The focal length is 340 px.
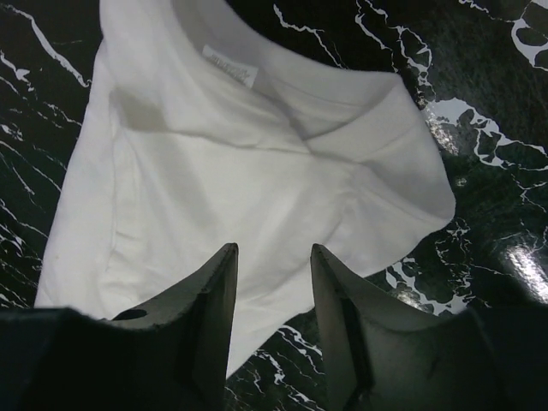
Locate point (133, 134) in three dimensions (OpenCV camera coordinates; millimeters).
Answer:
(-98, -51, 226)

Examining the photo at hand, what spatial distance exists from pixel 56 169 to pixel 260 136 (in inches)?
7.40

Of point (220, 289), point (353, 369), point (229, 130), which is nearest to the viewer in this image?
point (353, 369)

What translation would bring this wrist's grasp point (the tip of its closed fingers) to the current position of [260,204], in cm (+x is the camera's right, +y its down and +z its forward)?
(-1.0, -2.3, 8.4)

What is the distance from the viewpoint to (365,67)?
18.2 cm

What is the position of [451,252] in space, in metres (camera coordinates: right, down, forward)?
(0.119, 0.029, 0.228)

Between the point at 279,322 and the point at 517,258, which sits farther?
the point at 279,322

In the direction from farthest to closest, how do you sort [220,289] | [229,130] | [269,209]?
[269,209]
[229,130]
[220,289]

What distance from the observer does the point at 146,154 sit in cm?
23.0

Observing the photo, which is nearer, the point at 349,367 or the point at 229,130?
the point at 349,367

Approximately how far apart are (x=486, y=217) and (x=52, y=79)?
307 millimetres

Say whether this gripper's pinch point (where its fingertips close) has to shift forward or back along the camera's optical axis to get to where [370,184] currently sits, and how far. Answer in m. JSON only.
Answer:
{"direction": "forward", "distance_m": 0.061}

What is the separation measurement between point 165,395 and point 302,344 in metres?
0.274

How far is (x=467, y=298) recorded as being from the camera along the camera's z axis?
0.244 metres

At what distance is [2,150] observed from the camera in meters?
0.282

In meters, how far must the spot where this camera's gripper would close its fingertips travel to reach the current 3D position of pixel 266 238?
0.095

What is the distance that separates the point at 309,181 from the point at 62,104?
19.0cm

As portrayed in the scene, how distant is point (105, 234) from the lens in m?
0.290

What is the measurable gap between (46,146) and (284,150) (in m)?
0.199

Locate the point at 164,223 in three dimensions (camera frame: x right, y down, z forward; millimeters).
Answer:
(-86, 11, 255)

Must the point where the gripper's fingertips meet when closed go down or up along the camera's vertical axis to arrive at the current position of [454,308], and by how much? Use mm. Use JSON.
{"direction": "down", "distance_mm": 56}

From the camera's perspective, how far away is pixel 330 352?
0.102m

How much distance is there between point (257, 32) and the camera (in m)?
0.186

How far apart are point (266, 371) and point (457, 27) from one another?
0.339m

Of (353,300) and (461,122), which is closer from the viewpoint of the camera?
(353,300)

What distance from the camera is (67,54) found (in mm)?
221

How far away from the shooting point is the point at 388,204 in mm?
212
